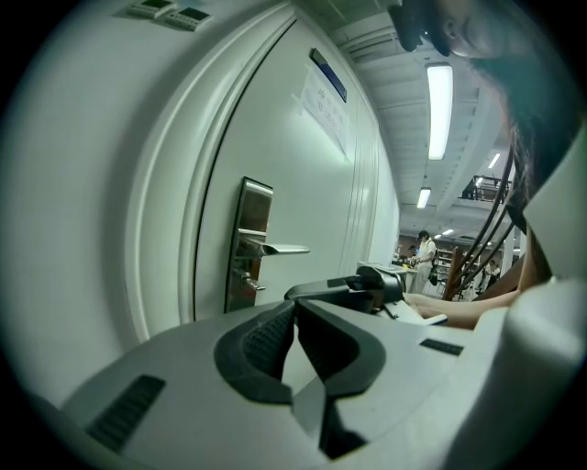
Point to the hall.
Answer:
(423, 250)

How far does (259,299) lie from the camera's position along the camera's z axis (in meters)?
0.31

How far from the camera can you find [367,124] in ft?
2.35

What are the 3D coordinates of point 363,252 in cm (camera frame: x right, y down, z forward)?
(45.0, 12.0, 84.3)

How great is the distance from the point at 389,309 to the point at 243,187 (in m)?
0.28

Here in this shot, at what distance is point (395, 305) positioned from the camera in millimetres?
122

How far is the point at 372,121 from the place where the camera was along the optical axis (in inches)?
31.65

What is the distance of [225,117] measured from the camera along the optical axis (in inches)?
7.58

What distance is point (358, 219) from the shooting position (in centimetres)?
69.5

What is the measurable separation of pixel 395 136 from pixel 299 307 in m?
2.27

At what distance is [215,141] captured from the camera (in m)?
0.19

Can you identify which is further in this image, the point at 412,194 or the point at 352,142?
the point at 412,194

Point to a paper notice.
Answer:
[324, 103]

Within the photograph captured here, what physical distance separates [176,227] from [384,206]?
1689mm

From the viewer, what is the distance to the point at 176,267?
0.579 ft

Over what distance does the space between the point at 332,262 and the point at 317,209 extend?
0.785 feet

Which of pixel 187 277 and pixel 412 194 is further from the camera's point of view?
pixel 412 194

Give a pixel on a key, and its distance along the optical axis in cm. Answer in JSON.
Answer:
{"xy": [250, 283], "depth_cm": 27.4}

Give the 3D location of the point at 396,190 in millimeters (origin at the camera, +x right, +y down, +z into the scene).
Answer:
(1942, -837, 2220)

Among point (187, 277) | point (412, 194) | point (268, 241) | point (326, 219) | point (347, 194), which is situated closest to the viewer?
point (187, 277)
